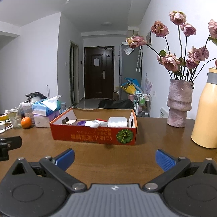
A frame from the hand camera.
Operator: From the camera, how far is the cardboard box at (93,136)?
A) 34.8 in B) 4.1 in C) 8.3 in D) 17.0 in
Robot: D
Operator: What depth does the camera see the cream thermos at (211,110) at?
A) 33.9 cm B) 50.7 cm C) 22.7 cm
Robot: A
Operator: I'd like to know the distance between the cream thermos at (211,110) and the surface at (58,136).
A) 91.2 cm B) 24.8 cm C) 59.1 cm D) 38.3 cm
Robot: C
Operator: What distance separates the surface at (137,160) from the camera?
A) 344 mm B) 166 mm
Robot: A
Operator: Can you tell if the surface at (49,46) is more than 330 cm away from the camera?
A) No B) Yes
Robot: A
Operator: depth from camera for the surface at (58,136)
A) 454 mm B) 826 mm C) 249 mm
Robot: A
